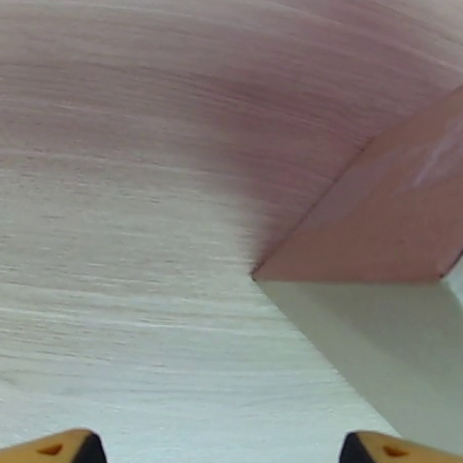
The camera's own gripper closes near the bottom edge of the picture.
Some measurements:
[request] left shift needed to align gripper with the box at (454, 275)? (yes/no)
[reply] No.
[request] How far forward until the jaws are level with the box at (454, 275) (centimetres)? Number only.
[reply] 1.7
